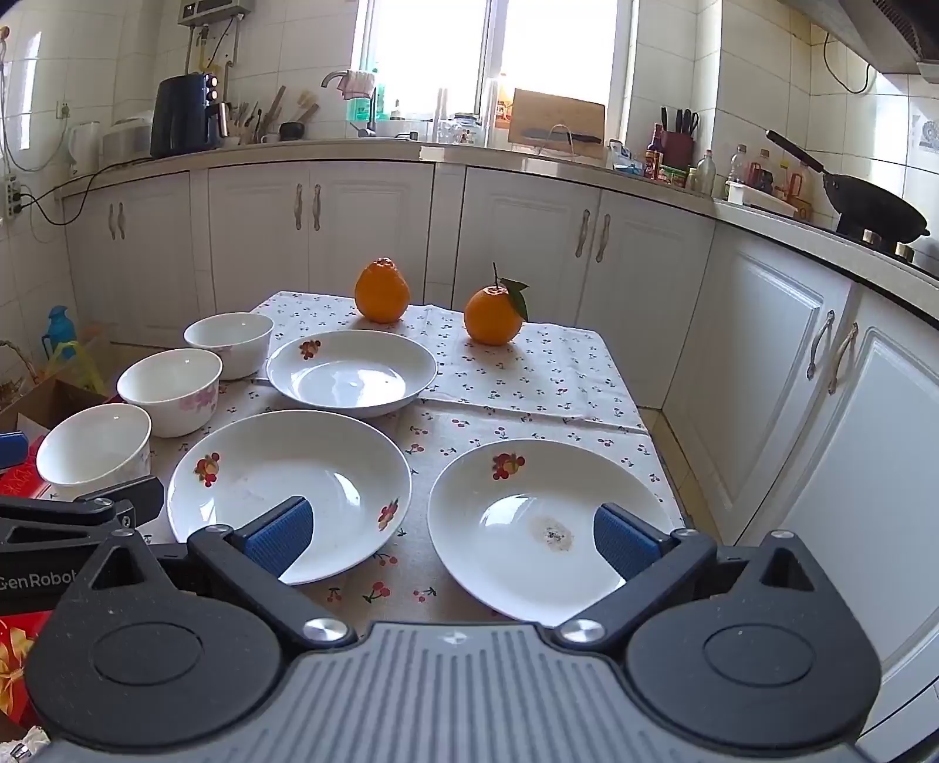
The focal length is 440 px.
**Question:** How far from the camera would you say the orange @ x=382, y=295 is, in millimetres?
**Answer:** Roughly 610 mm from the viewpoint.

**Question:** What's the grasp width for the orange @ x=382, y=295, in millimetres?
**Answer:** roughly 80 mm

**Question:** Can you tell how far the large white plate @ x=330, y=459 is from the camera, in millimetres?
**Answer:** It's 355 mm away.

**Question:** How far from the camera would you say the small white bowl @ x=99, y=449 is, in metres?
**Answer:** About 0.288 m.

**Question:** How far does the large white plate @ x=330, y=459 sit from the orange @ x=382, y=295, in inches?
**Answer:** approx 12.8 in

